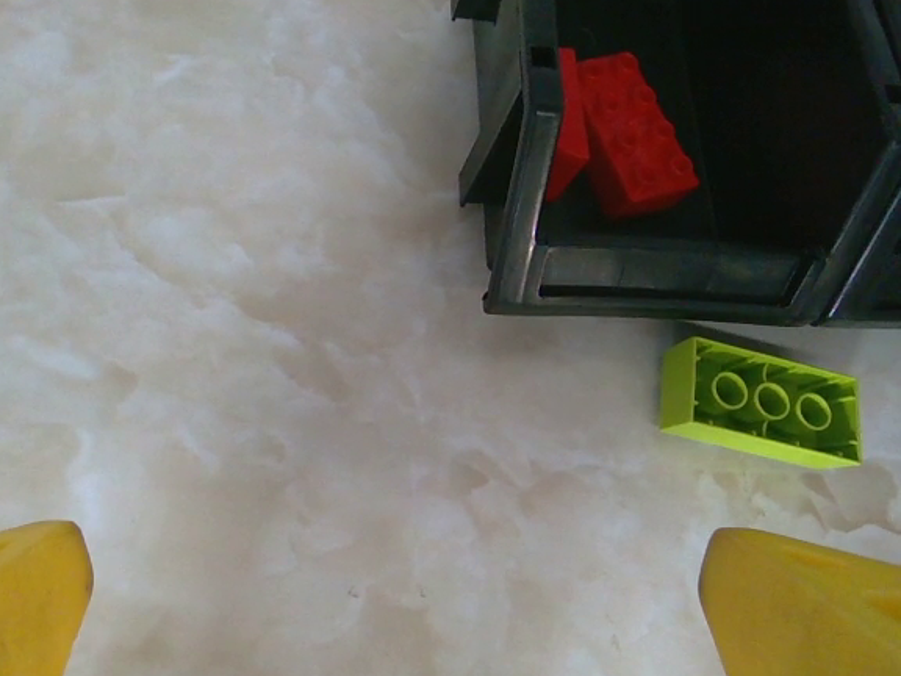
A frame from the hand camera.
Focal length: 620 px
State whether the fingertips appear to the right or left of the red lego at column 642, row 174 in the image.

left

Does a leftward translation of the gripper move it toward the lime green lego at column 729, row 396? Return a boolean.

false

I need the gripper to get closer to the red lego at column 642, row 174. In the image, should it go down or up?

up

